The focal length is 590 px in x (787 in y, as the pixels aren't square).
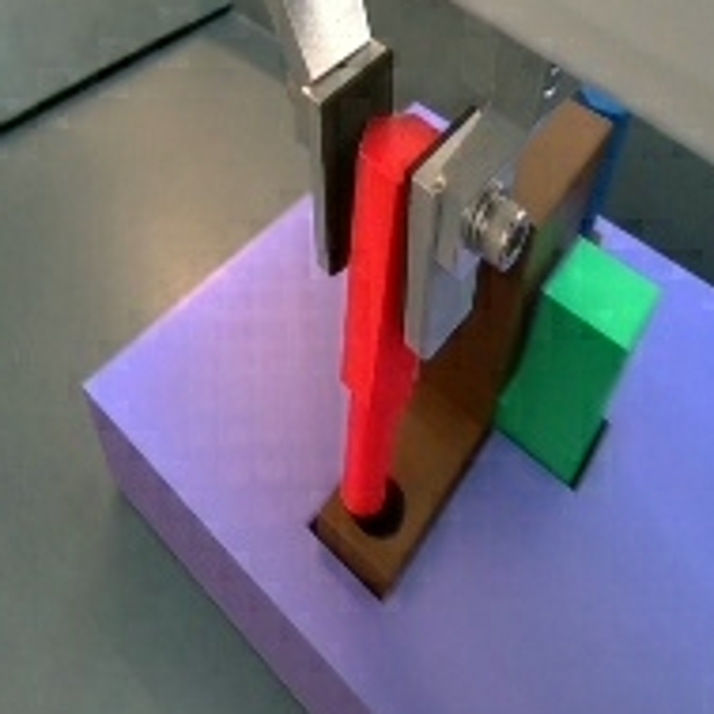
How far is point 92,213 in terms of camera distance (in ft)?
1.213

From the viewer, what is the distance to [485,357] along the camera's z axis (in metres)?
0.204

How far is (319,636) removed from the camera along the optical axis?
18.5 cm

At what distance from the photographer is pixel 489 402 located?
214 mm

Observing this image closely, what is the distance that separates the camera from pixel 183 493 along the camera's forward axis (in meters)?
0.209

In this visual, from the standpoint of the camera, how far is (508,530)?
21.0cm

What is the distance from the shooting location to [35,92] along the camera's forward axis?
416 mm

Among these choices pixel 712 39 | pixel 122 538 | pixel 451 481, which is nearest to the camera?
pixel 712 39

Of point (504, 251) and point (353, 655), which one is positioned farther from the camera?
point (353, 655)

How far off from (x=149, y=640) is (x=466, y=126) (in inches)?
7.80

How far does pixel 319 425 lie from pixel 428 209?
0.127 m

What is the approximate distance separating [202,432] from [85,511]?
81 mm

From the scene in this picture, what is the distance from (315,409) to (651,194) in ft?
0.838

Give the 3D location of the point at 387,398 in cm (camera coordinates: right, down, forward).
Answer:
(0.8, 0.9, 15.8)

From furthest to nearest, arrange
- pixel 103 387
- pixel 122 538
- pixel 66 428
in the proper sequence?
pixel 66 428 → pixel 122 538 → pixel 103 387

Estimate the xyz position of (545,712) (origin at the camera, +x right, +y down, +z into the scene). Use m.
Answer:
(0.058, 0.083, 0.177)

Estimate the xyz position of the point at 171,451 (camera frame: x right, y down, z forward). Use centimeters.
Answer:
(-6.9, 2.6, 21.8)

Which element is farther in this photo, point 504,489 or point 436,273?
point 504,489

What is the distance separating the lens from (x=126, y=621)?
0.237 m

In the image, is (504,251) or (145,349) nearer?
(504,251)

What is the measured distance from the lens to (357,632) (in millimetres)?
186

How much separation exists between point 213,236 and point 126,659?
0.200m

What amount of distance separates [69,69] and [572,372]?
1.302 feet
